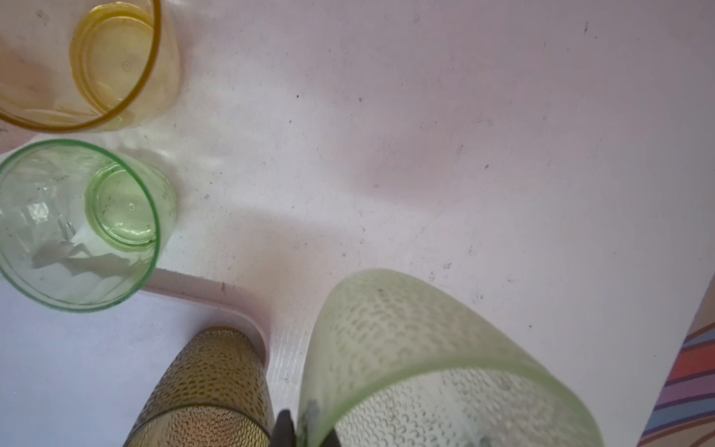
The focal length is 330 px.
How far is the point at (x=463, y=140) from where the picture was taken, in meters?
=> The camera is 0.26 meters from the point at (x=463, y=140).
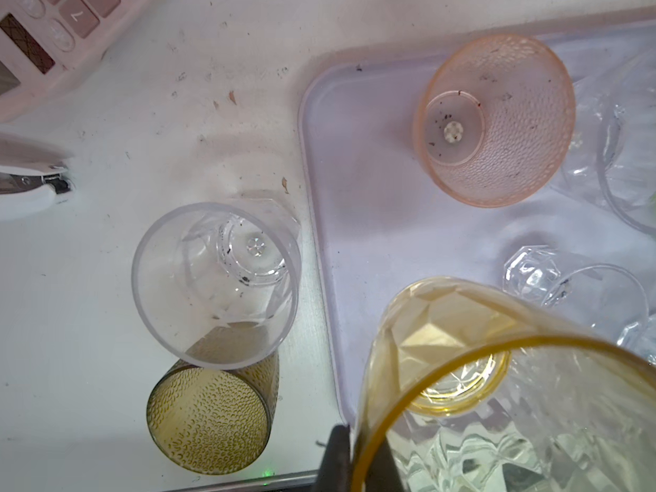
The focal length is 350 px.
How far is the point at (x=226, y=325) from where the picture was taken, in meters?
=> The camera is 0.23 meters from the point at (x=226, y=325).
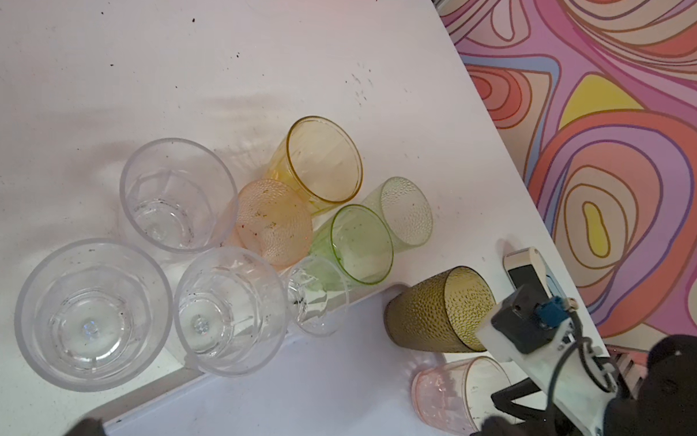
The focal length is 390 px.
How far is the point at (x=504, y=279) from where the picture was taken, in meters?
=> The camera is 0.62 meters from the point at (x=504, y=279).
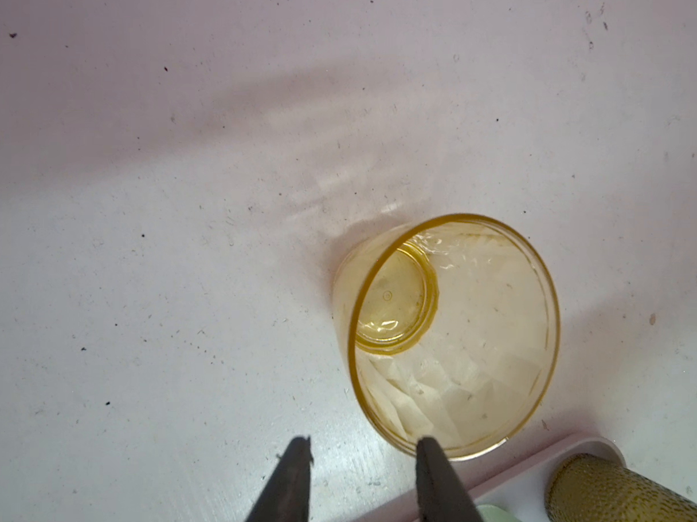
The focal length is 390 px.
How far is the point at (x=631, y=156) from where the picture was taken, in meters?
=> The camera is 0.25 meters from the point at (x=631, y=156).
